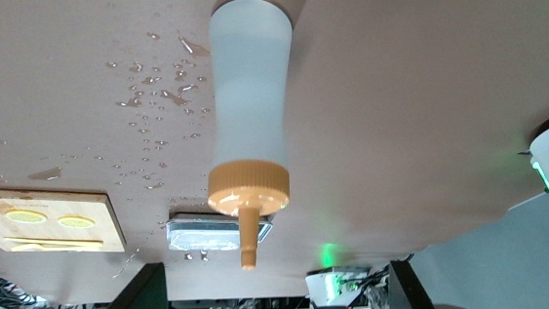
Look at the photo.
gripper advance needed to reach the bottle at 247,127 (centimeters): 9
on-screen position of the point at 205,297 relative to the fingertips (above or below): below
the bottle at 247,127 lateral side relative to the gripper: left
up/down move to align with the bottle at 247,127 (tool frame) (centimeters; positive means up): 5
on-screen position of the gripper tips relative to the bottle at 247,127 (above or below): below
